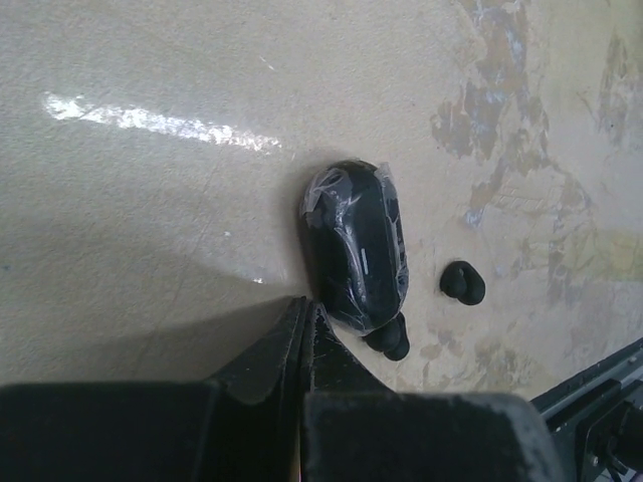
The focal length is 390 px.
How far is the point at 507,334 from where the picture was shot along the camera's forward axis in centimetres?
26.5

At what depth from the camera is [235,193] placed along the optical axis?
130mm

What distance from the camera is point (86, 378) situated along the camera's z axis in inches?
4.31

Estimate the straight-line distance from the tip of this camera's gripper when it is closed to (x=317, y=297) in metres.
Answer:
0.010

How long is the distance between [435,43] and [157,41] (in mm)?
127

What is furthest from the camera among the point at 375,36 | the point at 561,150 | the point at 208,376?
the point at 561,150

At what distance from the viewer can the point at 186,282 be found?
124 millimetres

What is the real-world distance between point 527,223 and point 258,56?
211mm

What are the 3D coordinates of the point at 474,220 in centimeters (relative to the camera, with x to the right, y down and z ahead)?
(8.3, -1.3, 22.1)

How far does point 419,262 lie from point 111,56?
0.493 ft

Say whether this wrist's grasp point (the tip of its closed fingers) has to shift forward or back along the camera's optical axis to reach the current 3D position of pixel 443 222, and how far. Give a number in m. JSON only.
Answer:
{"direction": "forward", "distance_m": 0.055}

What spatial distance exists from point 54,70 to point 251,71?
0.055 meters

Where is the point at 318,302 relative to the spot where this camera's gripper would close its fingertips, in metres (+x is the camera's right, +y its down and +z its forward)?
(0.005, -0.003, -0.002)

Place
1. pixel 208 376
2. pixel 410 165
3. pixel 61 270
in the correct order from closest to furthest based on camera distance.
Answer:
pixel 208 376
pixel 61 270
pixel 410 165

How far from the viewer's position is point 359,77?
156 millimetres

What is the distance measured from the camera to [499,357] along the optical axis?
0.864 feet

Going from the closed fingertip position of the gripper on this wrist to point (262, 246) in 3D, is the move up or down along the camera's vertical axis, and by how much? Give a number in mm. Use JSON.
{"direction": "up", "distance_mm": 24}

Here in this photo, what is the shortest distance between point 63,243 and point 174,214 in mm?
30

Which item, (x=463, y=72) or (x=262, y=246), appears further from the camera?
(x=463, y=72)

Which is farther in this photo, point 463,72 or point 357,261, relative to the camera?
point 463,72

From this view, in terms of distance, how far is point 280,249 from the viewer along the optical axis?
14.4 cm

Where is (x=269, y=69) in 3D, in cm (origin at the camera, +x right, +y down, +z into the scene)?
(-2.0, -5.9, 13.1)

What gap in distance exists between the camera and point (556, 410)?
0.032m

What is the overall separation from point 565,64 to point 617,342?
13.09 inches

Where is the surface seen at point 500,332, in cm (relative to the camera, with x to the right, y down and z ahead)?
(11.5, 5.9, 25.9)

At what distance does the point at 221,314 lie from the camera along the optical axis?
133mm

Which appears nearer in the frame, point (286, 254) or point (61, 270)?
point (61, 270)
